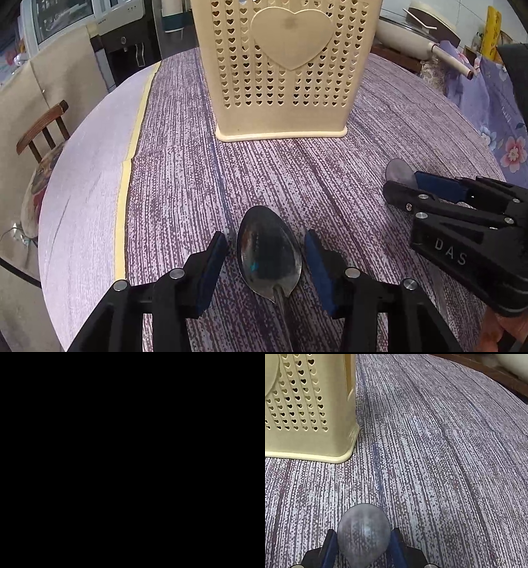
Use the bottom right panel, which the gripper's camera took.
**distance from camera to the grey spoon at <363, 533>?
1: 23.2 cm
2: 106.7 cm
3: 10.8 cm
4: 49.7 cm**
3

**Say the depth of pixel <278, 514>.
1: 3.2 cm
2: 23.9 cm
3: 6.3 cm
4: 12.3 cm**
4

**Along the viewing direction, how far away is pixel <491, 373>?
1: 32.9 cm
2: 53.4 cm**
2

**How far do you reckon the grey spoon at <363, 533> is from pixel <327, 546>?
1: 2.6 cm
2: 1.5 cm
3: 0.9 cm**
1

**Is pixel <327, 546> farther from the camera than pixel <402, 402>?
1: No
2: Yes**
1

